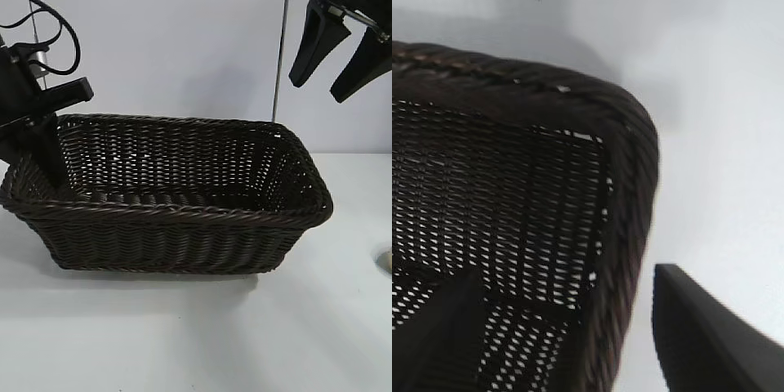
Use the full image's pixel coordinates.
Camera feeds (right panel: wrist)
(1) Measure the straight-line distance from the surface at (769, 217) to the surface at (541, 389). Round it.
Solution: roughly 0.17 m
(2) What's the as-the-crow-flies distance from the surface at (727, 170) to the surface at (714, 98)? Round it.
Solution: roughly 0.05 m
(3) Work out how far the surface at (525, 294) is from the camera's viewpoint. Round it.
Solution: roughly 0.33 m
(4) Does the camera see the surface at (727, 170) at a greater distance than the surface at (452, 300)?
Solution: yes
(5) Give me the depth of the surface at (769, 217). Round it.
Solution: roughly 0.29 m
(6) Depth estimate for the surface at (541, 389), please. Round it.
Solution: roughly 0.26 m
